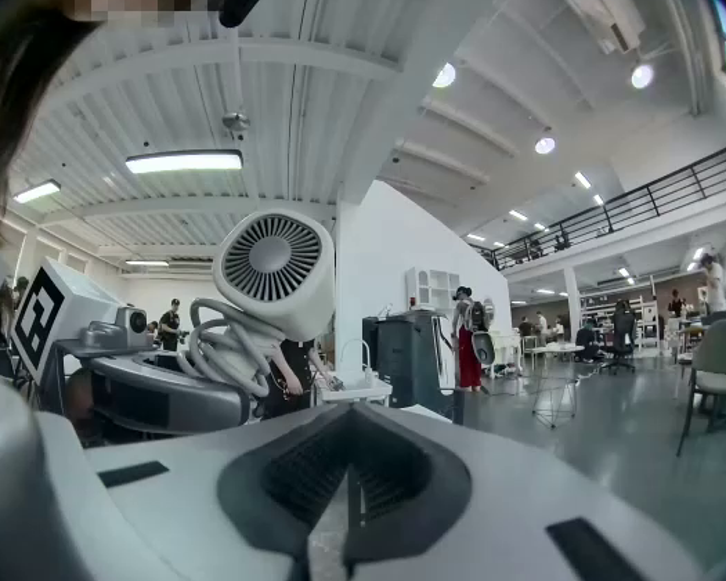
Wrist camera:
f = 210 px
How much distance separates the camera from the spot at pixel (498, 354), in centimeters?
339.1 centimeters
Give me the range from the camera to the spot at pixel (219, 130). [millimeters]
1339 millimeters
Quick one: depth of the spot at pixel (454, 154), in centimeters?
539.6 centimeters
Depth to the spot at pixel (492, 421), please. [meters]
1.567 meters
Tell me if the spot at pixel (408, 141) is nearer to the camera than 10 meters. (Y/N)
Y
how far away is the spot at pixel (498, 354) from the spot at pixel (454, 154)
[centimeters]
562.6 centimeters
